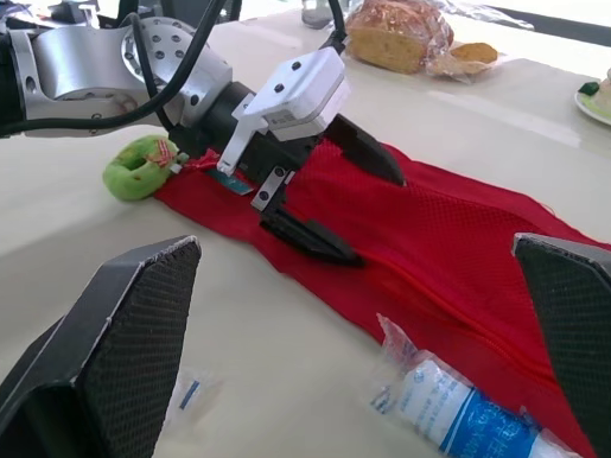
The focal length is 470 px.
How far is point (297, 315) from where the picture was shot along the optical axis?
28.4 centimetres

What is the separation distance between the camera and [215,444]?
22.0 centimetres

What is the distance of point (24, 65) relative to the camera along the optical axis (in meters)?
0.27

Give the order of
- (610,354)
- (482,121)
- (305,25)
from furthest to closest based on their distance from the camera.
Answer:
1. (305,25)
2. (482,121)
3. (610,354)

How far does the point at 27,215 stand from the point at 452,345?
325 mm

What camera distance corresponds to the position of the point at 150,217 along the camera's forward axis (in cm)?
36.1

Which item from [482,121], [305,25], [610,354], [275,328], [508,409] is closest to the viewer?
[610,354]

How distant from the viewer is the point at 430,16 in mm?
596

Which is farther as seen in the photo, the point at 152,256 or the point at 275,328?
the point at 275,328

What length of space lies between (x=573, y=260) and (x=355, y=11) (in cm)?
64.9

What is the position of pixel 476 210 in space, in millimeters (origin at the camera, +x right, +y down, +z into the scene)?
(125, -13, 339)

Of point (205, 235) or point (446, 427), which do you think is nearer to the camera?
point (446, 427)

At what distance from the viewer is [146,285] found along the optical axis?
74 millimetres

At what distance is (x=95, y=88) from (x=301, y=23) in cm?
62.0

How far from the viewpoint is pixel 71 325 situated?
0.06 metres

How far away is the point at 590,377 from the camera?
0.07 m

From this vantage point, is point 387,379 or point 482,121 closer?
point 387,379

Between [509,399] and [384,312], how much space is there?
8.2 centimetres

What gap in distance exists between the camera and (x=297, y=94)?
0.26 metres

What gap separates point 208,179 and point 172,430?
20.7 centimetres

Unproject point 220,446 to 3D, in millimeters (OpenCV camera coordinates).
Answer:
(-40, 103, 219)

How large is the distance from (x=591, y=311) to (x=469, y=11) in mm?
705

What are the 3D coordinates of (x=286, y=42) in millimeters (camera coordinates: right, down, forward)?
(-30, -295, 730)
